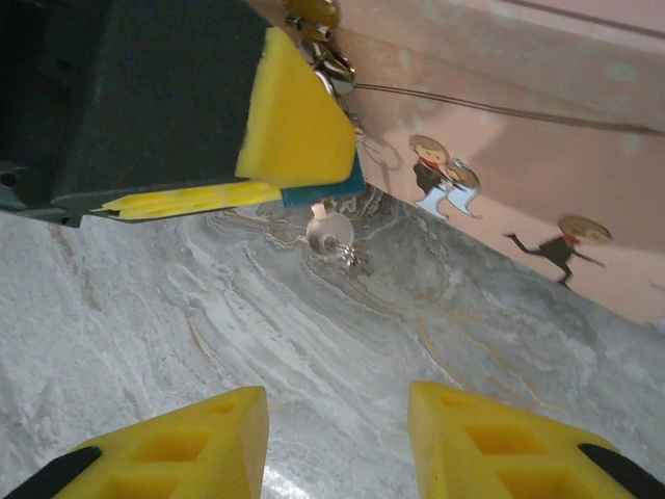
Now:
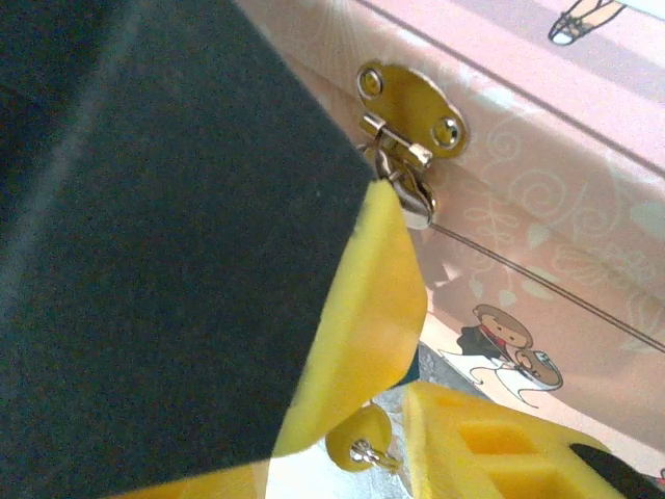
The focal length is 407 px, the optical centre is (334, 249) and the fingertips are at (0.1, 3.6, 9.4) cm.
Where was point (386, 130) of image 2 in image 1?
[300, 22]
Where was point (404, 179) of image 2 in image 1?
[328, 56]
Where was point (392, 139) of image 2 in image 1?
[305, 27]
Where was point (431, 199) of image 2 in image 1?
[350, 66]
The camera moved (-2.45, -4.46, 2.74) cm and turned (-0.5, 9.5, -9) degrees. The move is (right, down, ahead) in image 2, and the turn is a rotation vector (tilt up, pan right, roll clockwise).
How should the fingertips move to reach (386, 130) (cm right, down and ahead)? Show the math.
Match in image 1: (300, 22)
Lens distortion: small
Without the rotation = (300, 22) rotated by (0.5, -9.5, 9) degrees = (268, 5)
Parallax in y = 5 − 130 = -125 px
Pixels from centre = 5 − 249 = -244 px
Depth = (focal length × move down − pixels from centre × move ahead) / parallax = (407 × (-4.46) − (-244) × 2.74) / (-125) = (-1815.22 − (-668.56)) / (-125) = -1146.66 / (-125) = 9.2 cm
Right of the camera = (x − centre x) × depth / focal length = (386 − 334) × 9.2 / 407 = 1.2 cm
Down from the camera = (y − centre y) × depth / focal length = (130 − 249) × 9.2 / 407 = -2.7 cm
From the fingertips = (right, down, depth) − fingertips = (1.2, -2.7, 9.2) − (0.1, 3.6, 9.4) = (1.1, -6.3, -0.2) cm
Between the fingers? no
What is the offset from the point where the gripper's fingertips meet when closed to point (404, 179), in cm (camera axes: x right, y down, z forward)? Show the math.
Match in image 1: (328, 56)
Lens distortion: small
Without the rotation = (328, 56) rotated by (0.5, -9.5, 9) degrees = (291, 46)
Parallax in y = 46 − 179 = -133 px
Pixels from centre = 46 − 249 = -203 px
Depth = (focal length × move down − pixels from centre × move ahead) / parallax = (407 × (-4.46) − (-203) × 2.74) / (-133) = (-1815.22 − (-556.22)) / (-133) = -1259 / (-133) = 9.5 cm
Right of the camera = (x − centre x) × depth / focal length = (404 − 334) × 9.5 / 407 = 1.6 cm
Down from the camera = (y − centre y) × depth / focal length = (179 − 249) × 9.5 / 407 = -1.6 cm
From the fingertips = (right, down, depth) − fingertips = (1.6, -1.6, 9.5) − (0.1, 3.6, 9.4) = (1.5, -5.2, 0.1) cm
Between the fingers? no
